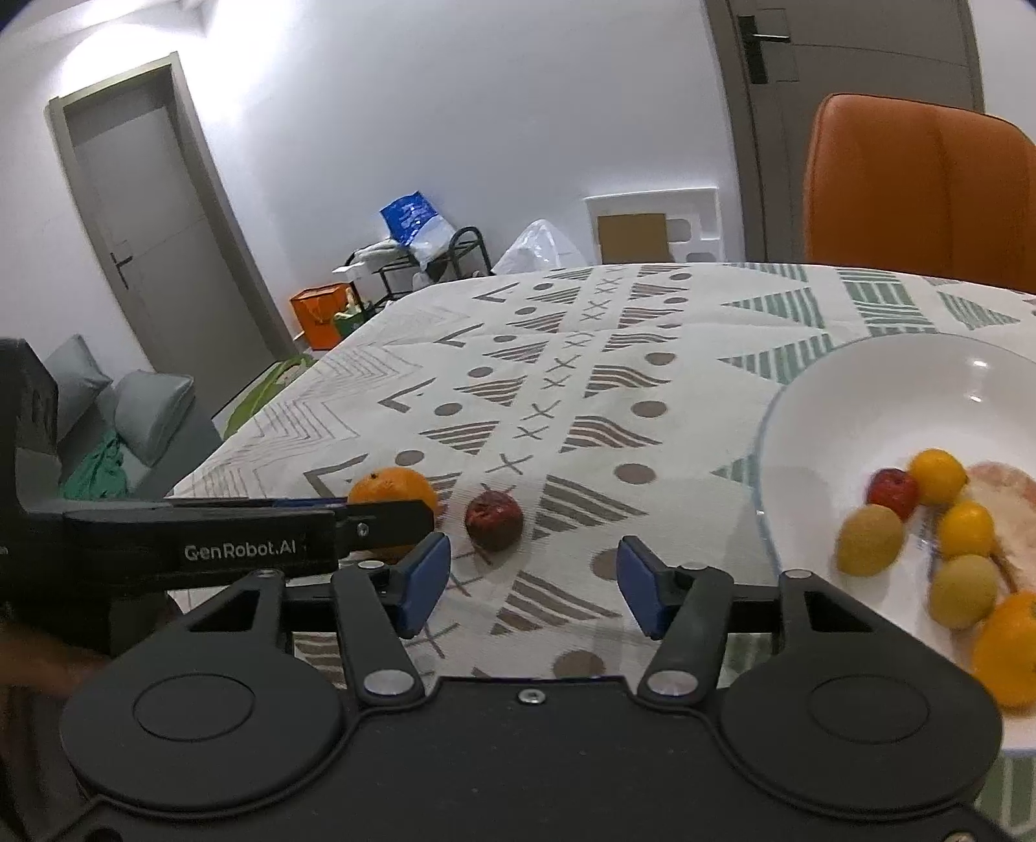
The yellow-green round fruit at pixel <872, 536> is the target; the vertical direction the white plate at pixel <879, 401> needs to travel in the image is down.
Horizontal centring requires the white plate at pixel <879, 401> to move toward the left.
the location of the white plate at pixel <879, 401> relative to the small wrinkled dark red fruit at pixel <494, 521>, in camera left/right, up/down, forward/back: 17.9 centimeters right, 5.1 centimeters up and 1.5 centimeters back
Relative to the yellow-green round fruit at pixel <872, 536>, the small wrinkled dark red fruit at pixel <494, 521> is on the left in the image.
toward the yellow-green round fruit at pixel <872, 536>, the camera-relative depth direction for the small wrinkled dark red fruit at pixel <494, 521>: closer
